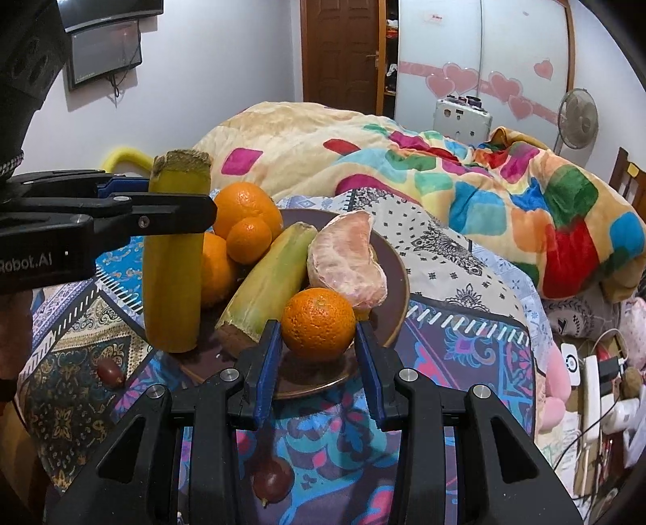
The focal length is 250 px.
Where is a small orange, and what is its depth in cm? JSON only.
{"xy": [218, 268], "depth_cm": 16.0}
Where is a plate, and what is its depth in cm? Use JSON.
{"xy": [299, 380], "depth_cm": 12.3}
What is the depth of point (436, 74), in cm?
122.1
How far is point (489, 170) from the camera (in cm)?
64.9
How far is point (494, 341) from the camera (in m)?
0.15
